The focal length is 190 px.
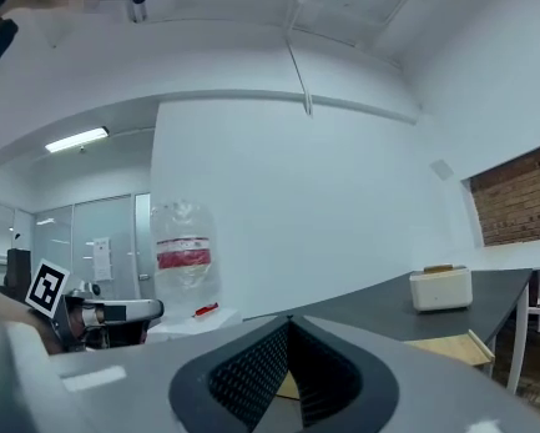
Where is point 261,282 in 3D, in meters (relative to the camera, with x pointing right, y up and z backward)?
(-0.049, -0.335, -0.924)

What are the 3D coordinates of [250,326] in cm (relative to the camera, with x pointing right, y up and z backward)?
(-1.2, -6.0, -9.4)

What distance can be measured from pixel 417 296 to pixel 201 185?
42.84 inches

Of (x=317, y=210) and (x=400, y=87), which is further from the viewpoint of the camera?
(x=400, y=87)

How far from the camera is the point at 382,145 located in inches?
51.18

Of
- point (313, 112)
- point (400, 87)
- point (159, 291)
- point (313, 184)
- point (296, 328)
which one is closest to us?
point (296, 328)

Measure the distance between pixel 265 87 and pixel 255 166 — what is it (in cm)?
60.6

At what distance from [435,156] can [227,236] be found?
1967 mm

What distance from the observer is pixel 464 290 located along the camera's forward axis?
37.1 centimetres

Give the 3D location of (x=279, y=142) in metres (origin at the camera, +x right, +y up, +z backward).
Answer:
(0.056, 0.459, -1.142)

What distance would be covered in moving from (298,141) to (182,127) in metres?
0.722

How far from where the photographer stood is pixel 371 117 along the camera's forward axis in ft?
4.464

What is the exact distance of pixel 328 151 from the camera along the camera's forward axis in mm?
1188

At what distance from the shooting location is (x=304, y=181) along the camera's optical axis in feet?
3.614

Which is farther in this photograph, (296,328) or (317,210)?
(317,210)

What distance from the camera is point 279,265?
0.961 metres

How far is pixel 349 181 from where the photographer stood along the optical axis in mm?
1157

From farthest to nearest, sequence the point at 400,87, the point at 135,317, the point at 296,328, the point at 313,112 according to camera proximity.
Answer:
the point at 400,87, the point at 313,112, the point at 135,317, the point at 296,328

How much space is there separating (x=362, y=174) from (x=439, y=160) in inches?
35.76

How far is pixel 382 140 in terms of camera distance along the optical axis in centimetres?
131.5

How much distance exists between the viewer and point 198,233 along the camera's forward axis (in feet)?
2.254

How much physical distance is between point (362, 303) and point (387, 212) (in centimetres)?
71.3

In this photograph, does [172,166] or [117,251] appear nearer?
[172,166]
